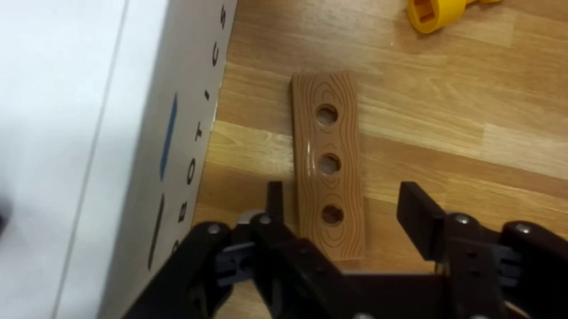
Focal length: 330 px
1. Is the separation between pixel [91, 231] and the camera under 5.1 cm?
no
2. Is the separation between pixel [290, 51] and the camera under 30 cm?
yes
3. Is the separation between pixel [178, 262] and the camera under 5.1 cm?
no
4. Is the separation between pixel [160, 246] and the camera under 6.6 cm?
no
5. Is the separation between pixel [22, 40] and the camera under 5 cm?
no
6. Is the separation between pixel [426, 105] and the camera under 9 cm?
no
